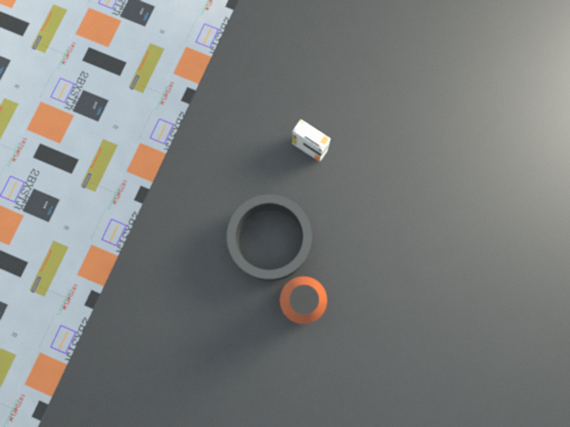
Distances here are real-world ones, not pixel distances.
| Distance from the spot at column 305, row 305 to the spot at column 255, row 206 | 139 mm |
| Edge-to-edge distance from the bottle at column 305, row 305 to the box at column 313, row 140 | 146 mm |
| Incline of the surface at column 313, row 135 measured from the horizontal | 0° |
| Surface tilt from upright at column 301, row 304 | 90° |
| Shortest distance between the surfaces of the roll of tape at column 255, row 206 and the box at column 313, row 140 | 67 mm |
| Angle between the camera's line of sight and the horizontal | 81° |
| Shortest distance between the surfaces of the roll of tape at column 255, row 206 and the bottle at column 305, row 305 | 8 mm |
